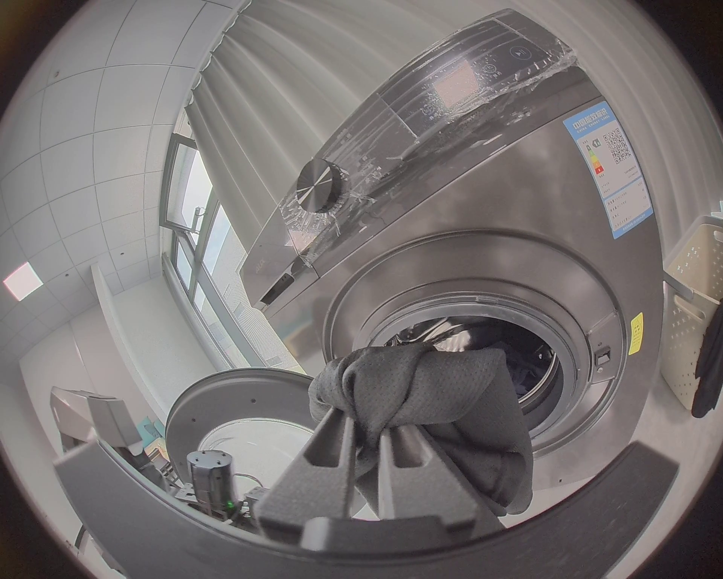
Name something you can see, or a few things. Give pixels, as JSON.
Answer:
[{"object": "dark cloth", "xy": [708, 370]}]

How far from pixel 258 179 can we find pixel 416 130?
1068 mm

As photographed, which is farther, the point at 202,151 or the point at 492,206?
the point at 202,151

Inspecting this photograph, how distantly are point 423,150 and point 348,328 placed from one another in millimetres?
240

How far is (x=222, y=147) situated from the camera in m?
0.931

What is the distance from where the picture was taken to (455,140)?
12.7 cm

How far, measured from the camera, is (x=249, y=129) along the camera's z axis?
0.791 metres

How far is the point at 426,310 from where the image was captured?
0.210 m

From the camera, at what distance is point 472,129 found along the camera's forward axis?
0.383 feet

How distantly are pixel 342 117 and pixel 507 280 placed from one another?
825 millimetres

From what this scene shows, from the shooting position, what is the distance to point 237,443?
244 mm

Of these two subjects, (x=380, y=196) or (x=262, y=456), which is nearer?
(x=380, y=196)

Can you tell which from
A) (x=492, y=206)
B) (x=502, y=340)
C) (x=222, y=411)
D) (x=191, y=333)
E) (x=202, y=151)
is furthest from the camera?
(x=191, y=333)

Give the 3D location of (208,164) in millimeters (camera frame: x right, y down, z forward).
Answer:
(-1127, -918, 1047)

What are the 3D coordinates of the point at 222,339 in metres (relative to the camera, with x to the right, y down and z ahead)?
(-2.240, 0.802, 2.670)

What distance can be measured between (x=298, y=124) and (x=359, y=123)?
0.813 meters

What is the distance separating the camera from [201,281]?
2.279 metres

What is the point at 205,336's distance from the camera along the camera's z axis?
284.2 centimetres
